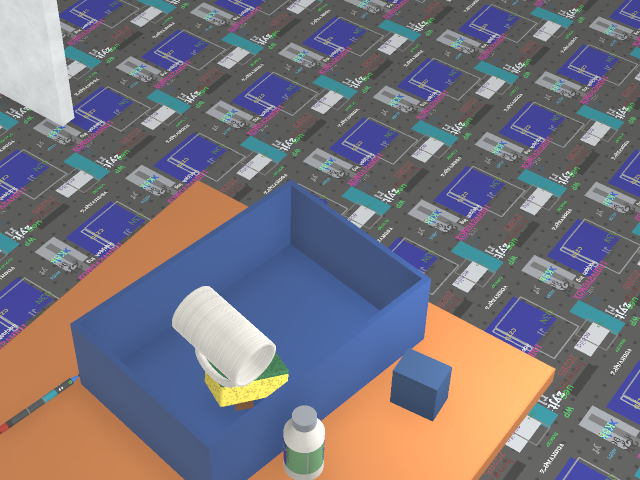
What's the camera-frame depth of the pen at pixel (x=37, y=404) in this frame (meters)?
1.66

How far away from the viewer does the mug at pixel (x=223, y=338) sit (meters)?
1.53

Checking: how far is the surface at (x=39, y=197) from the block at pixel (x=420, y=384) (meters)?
1.52

